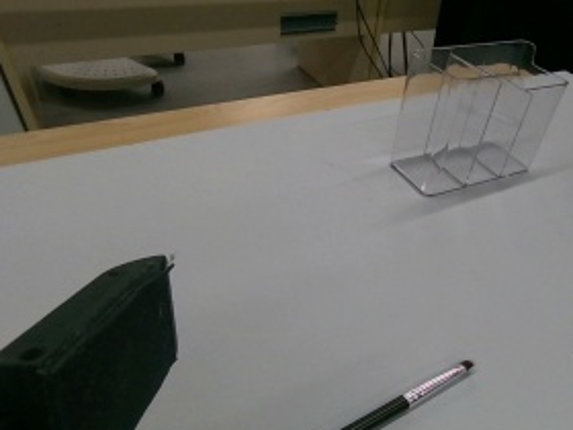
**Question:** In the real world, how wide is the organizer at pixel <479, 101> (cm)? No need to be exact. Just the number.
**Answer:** 13

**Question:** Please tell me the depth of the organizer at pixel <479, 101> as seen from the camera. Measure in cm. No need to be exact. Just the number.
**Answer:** 32

